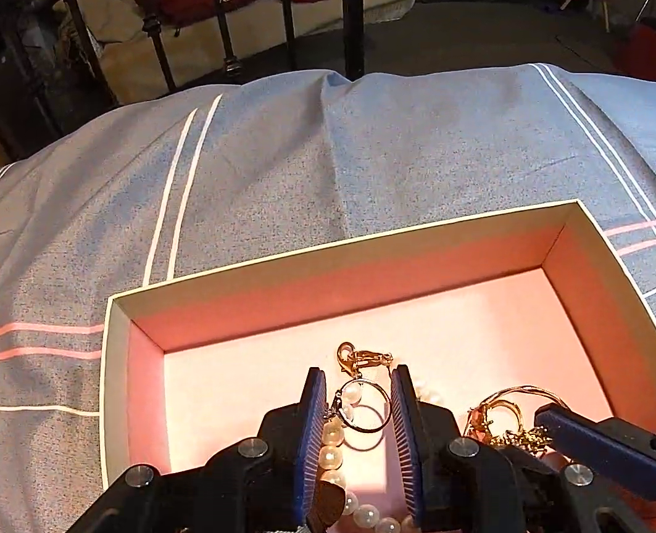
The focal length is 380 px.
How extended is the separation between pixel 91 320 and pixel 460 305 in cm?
18.6

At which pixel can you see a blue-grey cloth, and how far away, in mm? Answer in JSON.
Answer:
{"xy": [423, 142], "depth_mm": 226}

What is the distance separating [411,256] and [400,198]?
0.067 meters

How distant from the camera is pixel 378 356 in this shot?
15.3cm

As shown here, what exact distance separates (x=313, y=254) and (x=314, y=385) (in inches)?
1.78

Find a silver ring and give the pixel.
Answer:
(361,411)

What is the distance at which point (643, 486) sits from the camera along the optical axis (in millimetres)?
66

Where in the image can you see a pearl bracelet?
(331, 457)

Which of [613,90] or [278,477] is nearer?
[278,477]

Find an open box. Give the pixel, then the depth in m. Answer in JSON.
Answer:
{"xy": [343, 241], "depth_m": 0.131}

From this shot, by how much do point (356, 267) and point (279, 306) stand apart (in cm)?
3.5

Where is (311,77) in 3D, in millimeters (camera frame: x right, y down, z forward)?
(-17, -160, 293)

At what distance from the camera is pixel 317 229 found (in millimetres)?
193

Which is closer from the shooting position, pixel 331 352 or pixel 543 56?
pixel 331 352

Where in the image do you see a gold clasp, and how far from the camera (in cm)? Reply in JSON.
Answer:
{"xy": [355, 358], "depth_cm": 15.4}

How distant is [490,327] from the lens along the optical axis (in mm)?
158

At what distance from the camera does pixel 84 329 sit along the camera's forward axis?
0.554 ft

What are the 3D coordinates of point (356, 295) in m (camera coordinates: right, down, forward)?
(0.012, 0.012, 0.157)

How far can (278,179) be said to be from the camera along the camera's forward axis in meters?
0.215

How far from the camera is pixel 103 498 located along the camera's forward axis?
0.058 meters

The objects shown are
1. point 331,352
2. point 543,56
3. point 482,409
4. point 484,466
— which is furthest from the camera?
point 543,56

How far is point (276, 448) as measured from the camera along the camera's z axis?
82mm
